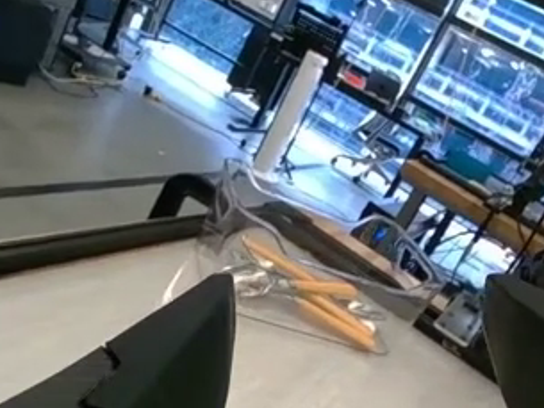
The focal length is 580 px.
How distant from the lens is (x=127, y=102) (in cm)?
405.7

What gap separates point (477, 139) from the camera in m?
4.197

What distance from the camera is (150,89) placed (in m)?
4.303

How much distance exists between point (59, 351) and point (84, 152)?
2.650 meters

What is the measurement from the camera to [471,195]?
6.510ft

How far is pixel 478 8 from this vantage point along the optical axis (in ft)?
13.767

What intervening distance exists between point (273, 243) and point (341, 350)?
0.137 metres

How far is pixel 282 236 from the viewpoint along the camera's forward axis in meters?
0.809

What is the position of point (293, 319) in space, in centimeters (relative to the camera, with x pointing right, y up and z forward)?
(2.4, -12.5, 62.4)

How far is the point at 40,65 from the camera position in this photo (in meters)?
3.615

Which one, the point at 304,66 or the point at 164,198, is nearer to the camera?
the point at 164,198

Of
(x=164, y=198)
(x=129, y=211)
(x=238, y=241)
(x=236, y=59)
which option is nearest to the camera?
(x=238, y=241)

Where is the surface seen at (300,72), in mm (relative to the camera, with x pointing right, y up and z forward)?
(176, 799, 3487)

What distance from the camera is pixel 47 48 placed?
3502mm

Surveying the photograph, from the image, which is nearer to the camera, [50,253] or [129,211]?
[50,253]

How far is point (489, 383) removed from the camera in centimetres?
69.2

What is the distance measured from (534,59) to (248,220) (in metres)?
4.093

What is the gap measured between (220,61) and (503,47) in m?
2.297

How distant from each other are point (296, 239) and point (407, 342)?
21.4cm

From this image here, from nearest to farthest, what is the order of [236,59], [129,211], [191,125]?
[129,211] → [191,125] → [236,59]

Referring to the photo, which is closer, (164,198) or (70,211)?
(164,198)

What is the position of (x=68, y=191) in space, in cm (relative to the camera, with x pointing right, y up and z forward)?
(-85.5, 5.4, 249.0)

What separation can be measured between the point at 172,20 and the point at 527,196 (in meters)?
3.926
